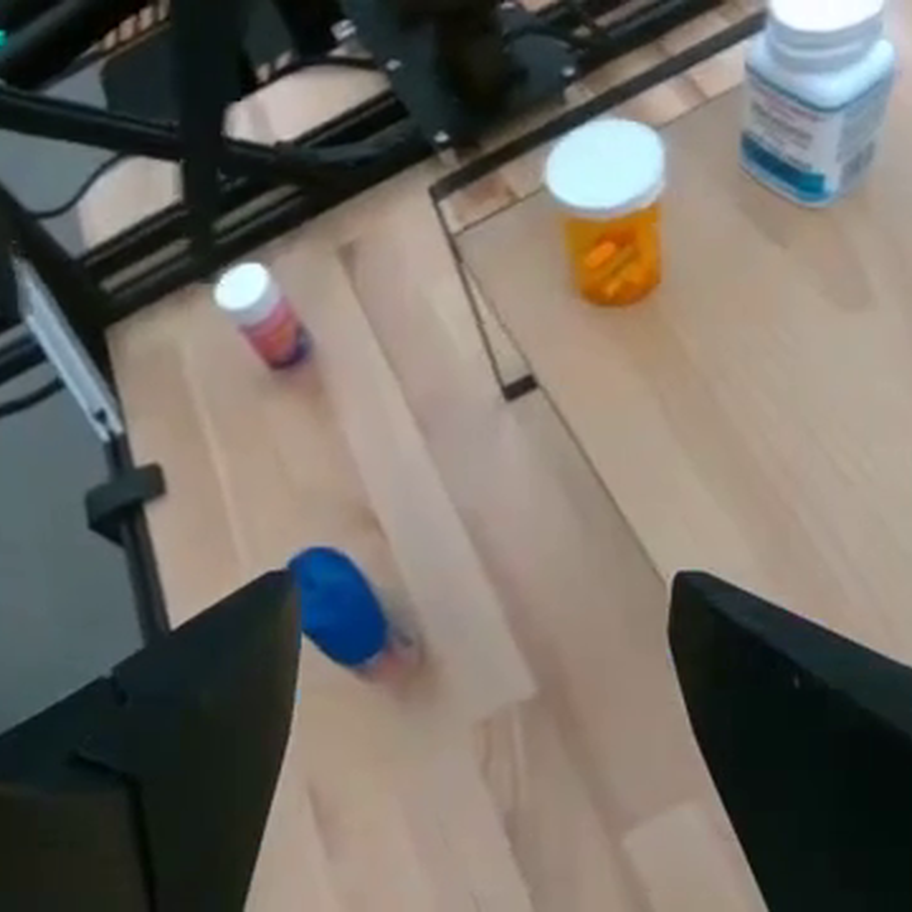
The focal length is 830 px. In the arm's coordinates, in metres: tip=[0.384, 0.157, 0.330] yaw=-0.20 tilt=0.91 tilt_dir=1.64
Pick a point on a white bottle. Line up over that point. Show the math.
White bottle: pixel (819, 72)
Where the gripper would land: (658, 827)
Error right in the picture ≈ 0.103 m
Error up in the picture ≈ 0.236 m
Picture right, in the arm's axes = (cos(yaw), sin(yaw)) = (cos(-0.20), sin(-0.20)) = (0.980, -0.199)
Picture up, in the arm's axes = (-sin(yaw), cos(yaw)) = (0.199, 0.980)
Move = error right · picture right + error up · picture up = 0.103 · (0.980, -0.199) + 0.236 · (0.199, 0.980) = (0.148, 0.211) m
New position = tip + move = (0.384, 0.157) + (0.148, 0.211) = (0.532, 0.368) m
Distance to move = √(0.148² + 0.211²) = 0.258 m
Lined up before moving (within 0.02 m)? 0.258 ≥ 0.02, so no
